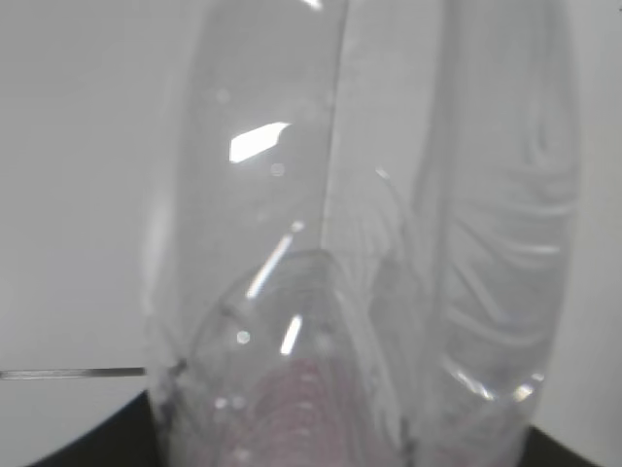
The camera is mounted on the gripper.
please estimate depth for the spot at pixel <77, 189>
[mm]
339
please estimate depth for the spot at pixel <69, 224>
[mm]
346
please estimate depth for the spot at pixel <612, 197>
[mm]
259
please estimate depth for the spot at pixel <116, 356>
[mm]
384
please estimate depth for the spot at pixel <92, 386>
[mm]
385
